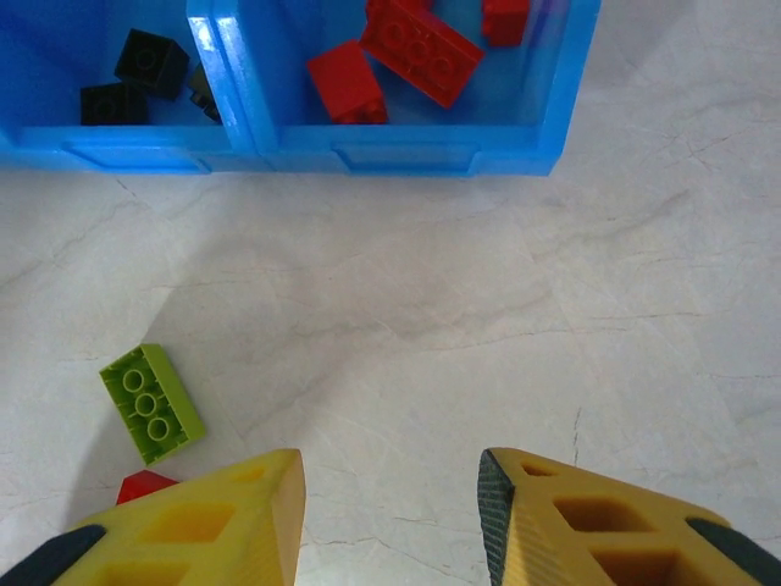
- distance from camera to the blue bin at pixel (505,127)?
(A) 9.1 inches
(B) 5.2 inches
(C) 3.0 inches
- A
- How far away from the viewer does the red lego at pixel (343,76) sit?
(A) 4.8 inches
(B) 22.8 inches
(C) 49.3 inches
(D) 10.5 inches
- D
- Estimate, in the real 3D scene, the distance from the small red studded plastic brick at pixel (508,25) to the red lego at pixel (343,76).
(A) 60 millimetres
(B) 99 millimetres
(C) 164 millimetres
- B
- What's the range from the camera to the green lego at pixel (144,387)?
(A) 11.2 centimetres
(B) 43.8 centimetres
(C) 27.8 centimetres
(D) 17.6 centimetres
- C
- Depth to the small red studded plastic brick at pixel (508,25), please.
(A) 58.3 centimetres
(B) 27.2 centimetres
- B
